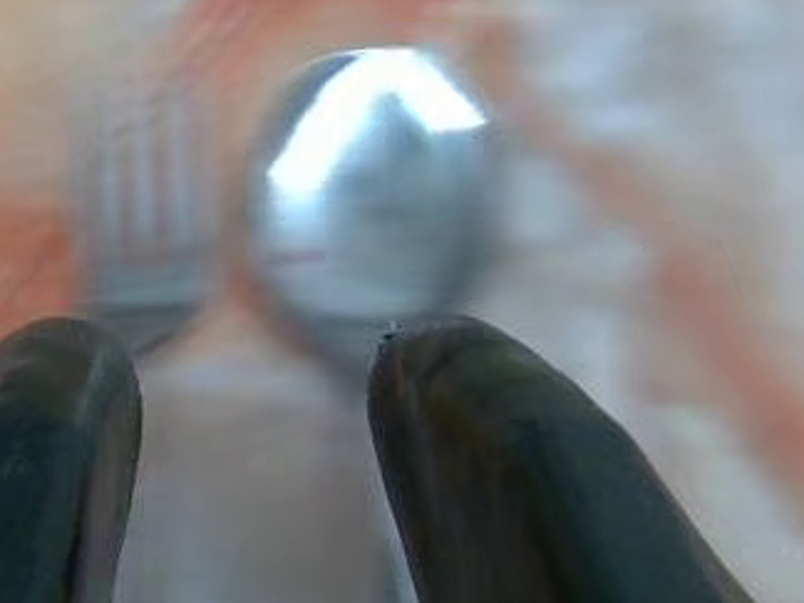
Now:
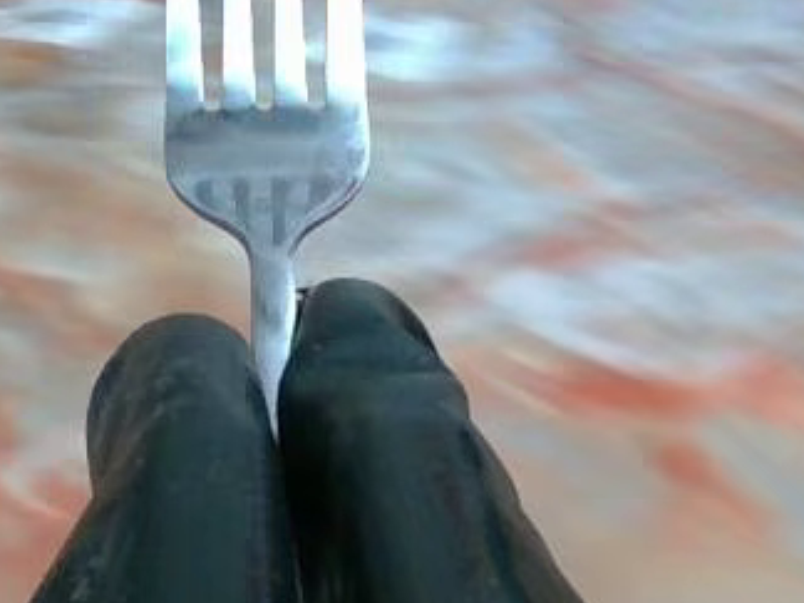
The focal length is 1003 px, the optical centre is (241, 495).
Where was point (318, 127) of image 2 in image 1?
moved
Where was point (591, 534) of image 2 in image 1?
out of view
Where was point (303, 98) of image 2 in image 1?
moved
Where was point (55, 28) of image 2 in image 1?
out of view
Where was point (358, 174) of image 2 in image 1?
moved
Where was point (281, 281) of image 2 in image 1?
moved
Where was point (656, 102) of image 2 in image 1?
out of view
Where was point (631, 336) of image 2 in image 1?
out of view
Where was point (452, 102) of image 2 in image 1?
out of view
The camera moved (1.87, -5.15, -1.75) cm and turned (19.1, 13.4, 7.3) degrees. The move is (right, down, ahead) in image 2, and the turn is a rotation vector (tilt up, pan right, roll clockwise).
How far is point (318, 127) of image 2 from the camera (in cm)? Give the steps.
Match in image 1: it moved, so can't triangulate
Depth ≈ 11.1 cm
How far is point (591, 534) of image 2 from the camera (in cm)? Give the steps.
Match in image 1: out of view, so can't triangulate
Depth ≈ 24.9 cm
